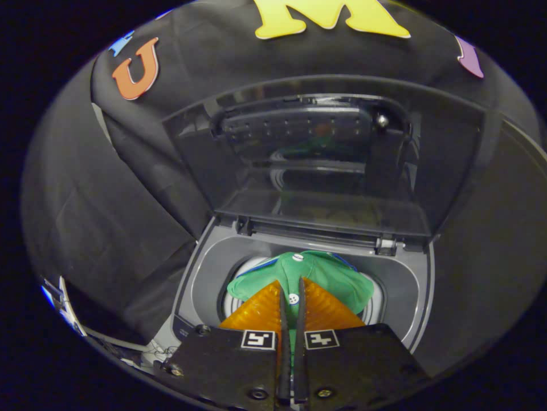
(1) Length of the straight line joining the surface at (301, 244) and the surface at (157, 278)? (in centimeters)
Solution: About 111 cm
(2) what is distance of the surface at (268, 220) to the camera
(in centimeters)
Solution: About 27 cm
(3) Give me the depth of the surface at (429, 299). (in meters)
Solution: About 0.13 m
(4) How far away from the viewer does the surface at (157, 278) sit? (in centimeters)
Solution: About 89 cm
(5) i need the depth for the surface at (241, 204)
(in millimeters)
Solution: About 277 mm
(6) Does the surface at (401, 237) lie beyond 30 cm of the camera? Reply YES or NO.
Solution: NO
